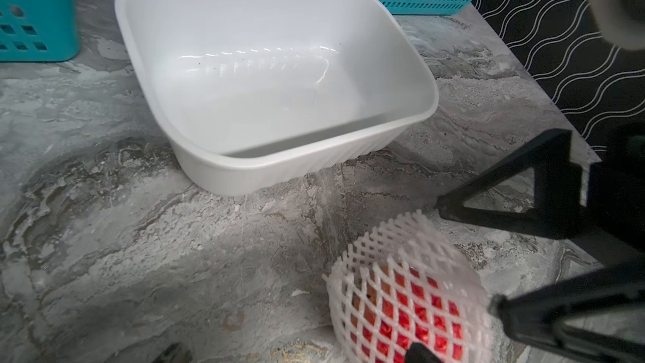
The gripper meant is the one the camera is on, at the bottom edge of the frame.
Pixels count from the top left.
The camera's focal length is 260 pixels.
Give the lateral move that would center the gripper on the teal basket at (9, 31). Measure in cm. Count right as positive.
-19

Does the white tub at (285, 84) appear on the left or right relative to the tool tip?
left

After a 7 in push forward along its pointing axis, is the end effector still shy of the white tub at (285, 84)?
yes

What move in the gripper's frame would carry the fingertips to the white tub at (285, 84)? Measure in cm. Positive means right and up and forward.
-1, 8, 23

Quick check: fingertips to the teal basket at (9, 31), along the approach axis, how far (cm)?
14

